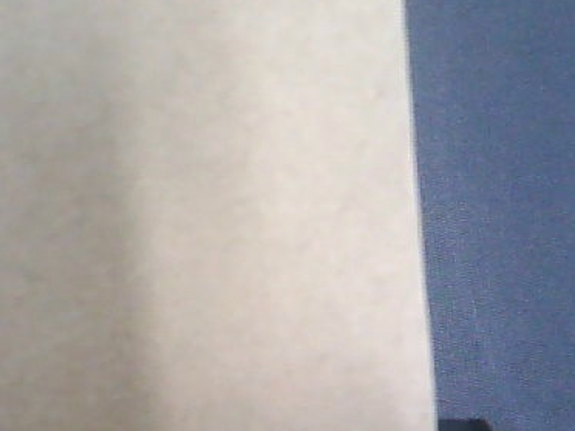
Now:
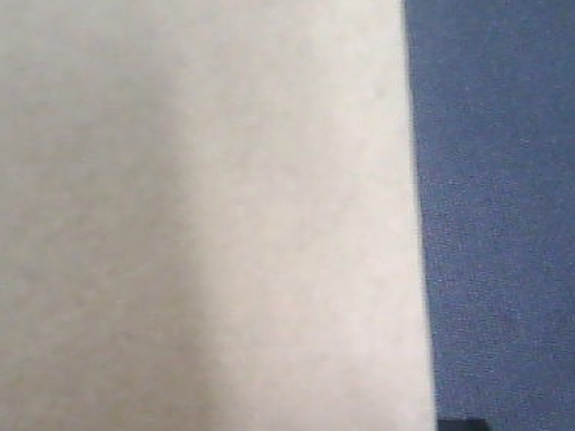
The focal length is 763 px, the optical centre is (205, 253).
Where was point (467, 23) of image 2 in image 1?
[452, 61]
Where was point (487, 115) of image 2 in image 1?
[466, 149]
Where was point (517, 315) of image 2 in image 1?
[484, 342]
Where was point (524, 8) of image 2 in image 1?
[505, 51]
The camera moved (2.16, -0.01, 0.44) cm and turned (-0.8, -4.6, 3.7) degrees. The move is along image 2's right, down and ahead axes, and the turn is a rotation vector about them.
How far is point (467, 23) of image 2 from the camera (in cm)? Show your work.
In image 1: (452, 61)
Lens distortion: small
With the camera's turn undone = (452, 61) rotated by (0.8, 4.6, -3.7) degrees = (509, 26)
Parallax in x = 509 − 467 = 42 px
Pixels from centre = 509 − 205 = 304 px
Depth = (focal length × move right − pixels from centre × move ahead) ÷ parallax = (763 × 2.16 − 304 × 0.44) ÷ 42 = (1648.08 − 133.76) ÷ 42 = 1514.32 ÷ 42 = 36.1 cm
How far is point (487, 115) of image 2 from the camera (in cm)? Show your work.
In image 1: (466, 149)
Lens distortion: small
With the camera's turn undone = (466, 149) rotated by (0.8, 4.6, -3.7) degrees = (529, 115)
Parallax in x = 529 − 487 = 42 px
Pixels from centre = 529 − 205 = 324 px
Depth = (focal length × move right − pixels from centre × move ahead) ÷ parallax = (763 × 2.16 − 324 × 0.44) ÷ 42 = (1648.08 − 142.56) ÷ 42 = 1505.52 ÷ 42 = 35.8 cm
